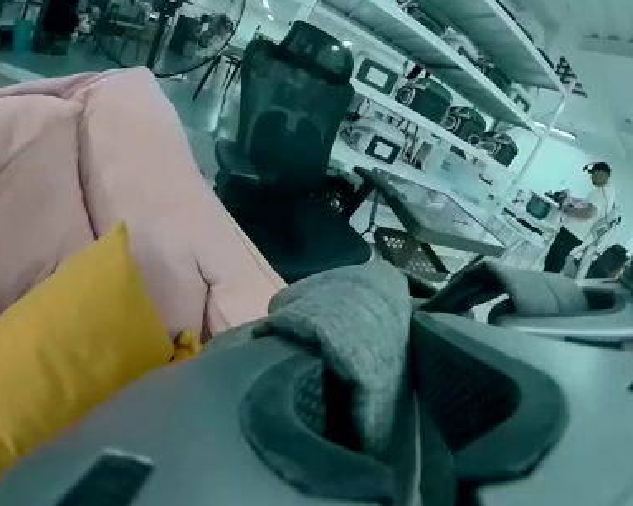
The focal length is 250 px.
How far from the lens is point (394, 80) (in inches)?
46.28

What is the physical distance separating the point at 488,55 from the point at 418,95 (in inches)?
39.77

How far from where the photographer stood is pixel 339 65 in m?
0.86

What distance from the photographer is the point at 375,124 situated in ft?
4.33

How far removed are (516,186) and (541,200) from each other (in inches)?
31.97

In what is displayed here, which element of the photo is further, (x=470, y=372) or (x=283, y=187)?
(x=283, y=187)

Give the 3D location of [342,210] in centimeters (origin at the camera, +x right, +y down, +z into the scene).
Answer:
(12.0, -19.6, 117.7)

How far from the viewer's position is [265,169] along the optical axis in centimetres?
101.9

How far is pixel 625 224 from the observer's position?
2222 mm

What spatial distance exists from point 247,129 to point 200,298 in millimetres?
713

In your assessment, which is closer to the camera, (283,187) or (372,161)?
(283,187)

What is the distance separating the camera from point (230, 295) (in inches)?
15.91

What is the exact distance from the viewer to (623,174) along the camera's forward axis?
6.844 ft

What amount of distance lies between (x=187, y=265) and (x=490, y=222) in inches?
78.70

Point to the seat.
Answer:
[53, 181]

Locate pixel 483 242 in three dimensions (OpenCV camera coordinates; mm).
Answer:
(736, -18, 960)

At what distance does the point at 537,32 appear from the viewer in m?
1.17

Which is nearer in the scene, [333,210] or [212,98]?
[333,210]
